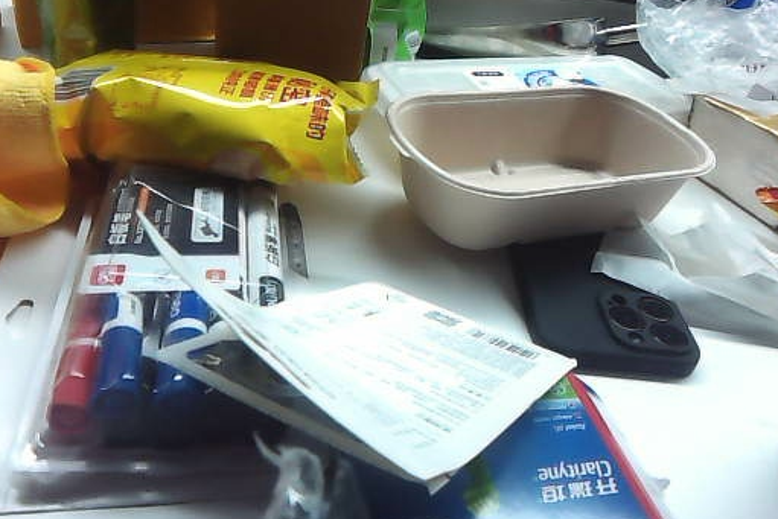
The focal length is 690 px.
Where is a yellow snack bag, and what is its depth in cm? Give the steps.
Position in the image: (218, 119)
Opposite edges: (88, 97), (350, 134)
Apparent size = √((350 − 88)² + (134 − 97)²) = 265 px
True size ≈ 13.0 cm
Distance = focal length × true size / apparent size = 690 × 13.0 / 265 = 33.8 cm
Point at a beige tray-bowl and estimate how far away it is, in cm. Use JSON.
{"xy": [545, 159], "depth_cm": 46.4}
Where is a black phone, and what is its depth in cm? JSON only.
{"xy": [606, 312], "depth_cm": 34.3}
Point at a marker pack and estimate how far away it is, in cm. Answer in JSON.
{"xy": [133, 349], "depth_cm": 25.2}
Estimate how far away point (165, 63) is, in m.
0.37
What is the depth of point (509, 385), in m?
0.25
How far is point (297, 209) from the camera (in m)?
0.40
